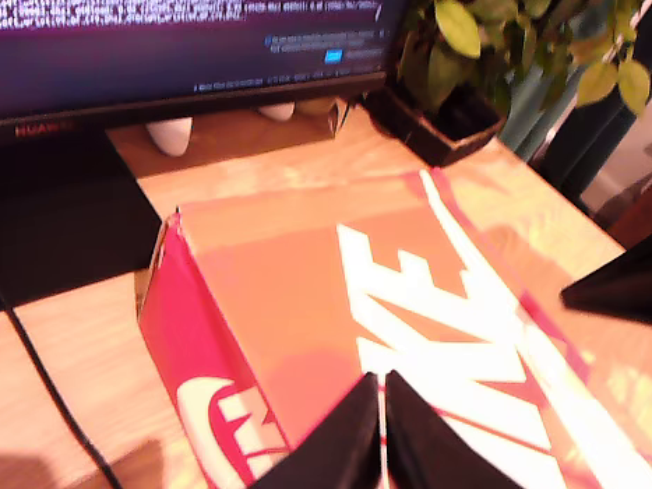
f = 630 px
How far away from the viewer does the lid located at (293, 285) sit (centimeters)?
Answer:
Around 36.5 cm.
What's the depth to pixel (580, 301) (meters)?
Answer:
Maybe 0.368 m.
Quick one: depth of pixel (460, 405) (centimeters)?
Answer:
That's 34.7 cm.
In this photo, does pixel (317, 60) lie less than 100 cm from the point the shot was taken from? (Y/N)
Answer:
Y
